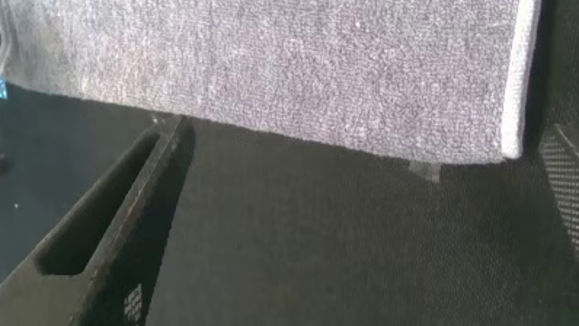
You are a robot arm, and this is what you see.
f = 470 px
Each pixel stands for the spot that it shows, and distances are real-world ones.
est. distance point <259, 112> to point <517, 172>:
118 mm.
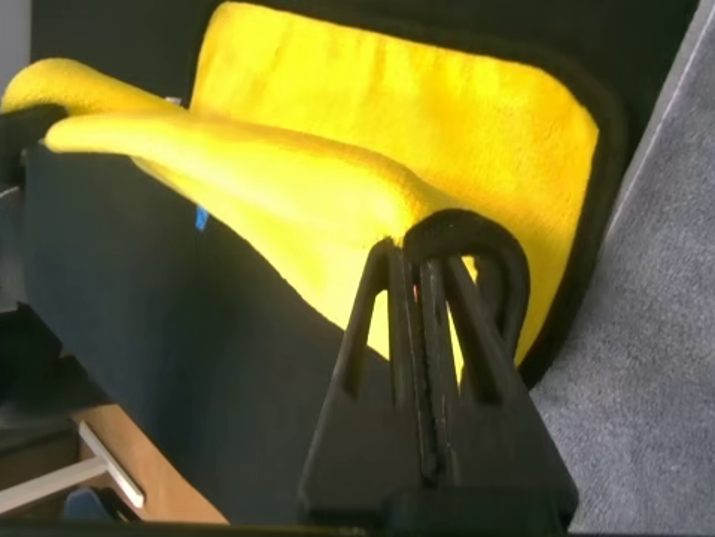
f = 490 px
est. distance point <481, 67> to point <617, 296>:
111 mm.
